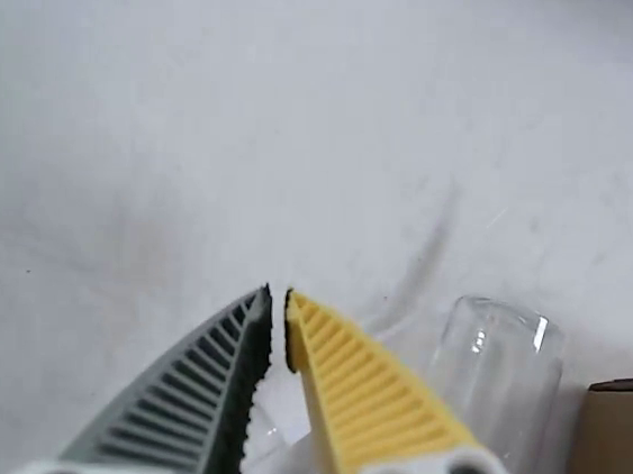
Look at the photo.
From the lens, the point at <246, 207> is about 22.6 cm away.
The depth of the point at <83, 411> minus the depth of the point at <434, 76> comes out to -8.3 cm.
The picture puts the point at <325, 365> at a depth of 10.6 cm.
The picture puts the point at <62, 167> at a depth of 21.9 cm.
